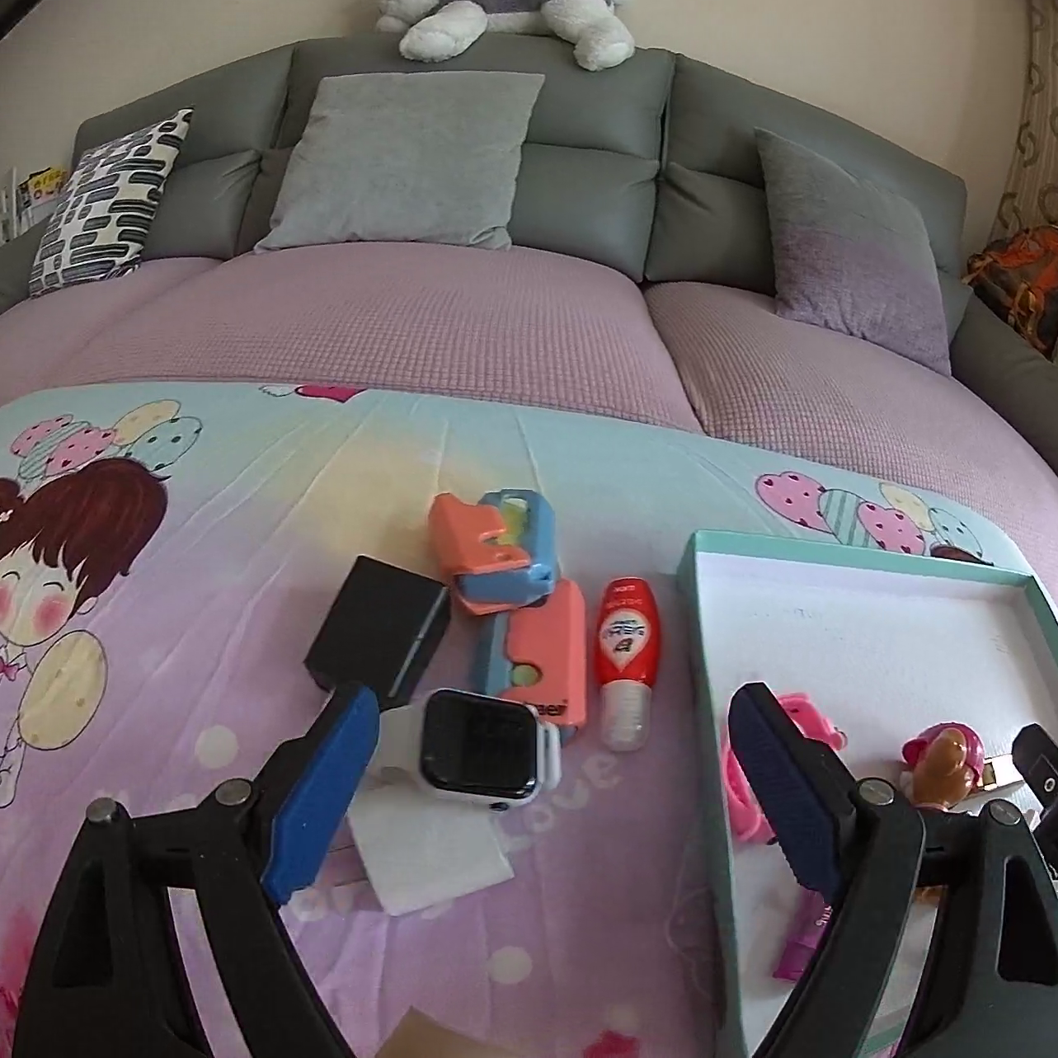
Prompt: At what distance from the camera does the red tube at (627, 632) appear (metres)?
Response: 0.201 m

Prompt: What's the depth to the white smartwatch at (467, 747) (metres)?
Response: 0.137 m

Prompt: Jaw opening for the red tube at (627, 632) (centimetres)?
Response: 2.5 cm

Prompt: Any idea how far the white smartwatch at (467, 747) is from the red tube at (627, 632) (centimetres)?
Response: 8.7 cm

